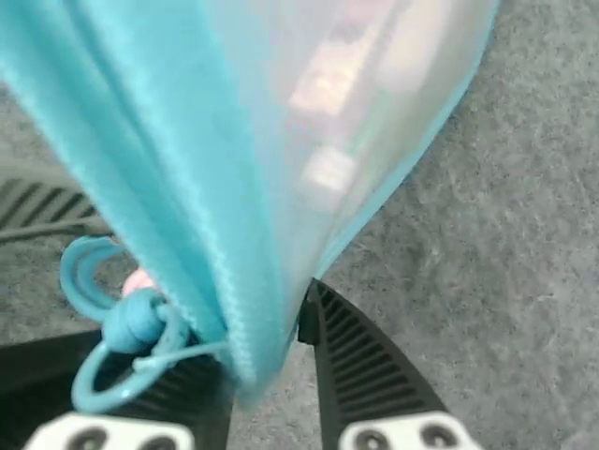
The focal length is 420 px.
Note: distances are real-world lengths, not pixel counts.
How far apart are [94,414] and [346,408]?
0.152 ft

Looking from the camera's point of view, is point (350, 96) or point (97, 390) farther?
point (350, 96)

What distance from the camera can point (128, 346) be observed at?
0.089 m

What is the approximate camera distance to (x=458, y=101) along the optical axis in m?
0.223

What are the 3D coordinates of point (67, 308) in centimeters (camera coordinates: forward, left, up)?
(20.5, 11.6, -4.0)

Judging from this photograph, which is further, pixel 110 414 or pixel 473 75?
pixel 473 75

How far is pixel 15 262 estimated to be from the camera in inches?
7.91

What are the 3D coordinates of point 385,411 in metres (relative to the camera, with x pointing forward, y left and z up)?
(0.083, -0.015, -0.036)

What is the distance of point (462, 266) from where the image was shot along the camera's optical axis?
22.5cm

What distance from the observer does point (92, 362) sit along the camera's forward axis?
8.4 cm

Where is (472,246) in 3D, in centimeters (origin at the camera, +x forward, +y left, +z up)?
(22.6, -8.8, -1.1)

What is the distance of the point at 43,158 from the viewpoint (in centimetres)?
20.0

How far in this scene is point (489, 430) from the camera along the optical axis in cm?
23.0

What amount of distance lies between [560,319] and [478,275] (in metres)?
0.054

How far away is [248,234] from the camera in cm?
10.0

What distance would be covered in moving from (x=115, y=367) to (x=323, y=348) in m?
0.046

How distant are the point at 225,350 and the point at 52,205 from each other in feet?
0.491

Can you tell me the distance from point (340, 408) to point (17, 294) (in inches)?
7.36

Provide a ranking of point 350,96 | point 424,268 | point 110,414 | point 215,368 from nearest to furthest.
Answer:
point 110,414, point 215,368, point 350,96, point 424,268

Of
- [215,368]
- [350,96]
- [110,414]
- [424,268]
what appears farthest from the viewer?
[424,268]

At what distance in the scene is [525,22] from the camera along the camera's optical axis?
230mm

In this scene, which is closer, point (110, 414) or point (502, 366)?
point (110, 414)

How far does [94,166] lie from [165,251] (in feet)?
0.069
